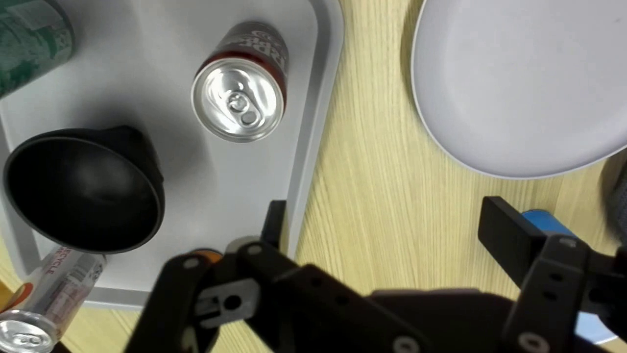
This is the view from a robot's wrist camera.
In camera coordinates, the surface at [170, 338] has a depth of 78 millimeters.
The distance from the camera to the surface at [542, 29] is 298 millimeters.
The estimated depth of the surface at [360, 217] from the camera is 403 millimeters.
